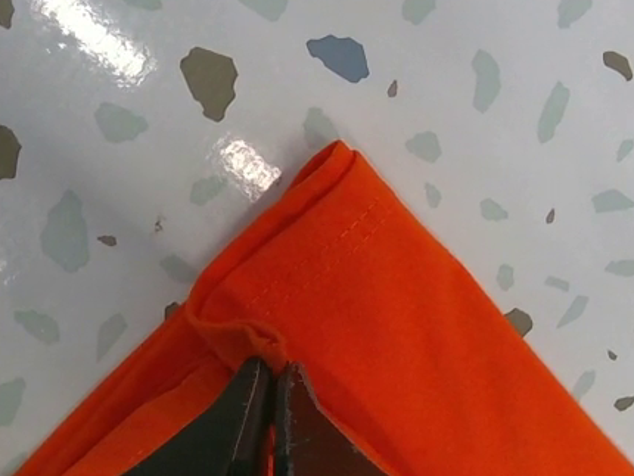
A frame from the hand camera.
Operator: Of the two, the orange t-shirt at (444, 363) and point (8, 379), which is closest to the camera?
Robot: point (8, 379)
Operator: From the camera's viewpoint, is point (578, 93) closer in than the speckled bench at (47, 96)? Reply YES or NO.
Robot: NO
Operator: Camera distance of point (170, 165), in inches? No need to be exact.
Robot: 6in
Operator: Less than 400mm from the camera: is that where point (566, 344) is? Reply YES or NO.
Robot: YES
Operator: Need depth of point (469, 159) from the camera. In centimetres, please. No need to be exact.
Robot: 19cm
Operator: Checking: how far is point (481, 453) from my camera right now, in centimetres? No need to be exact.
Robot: 20cm
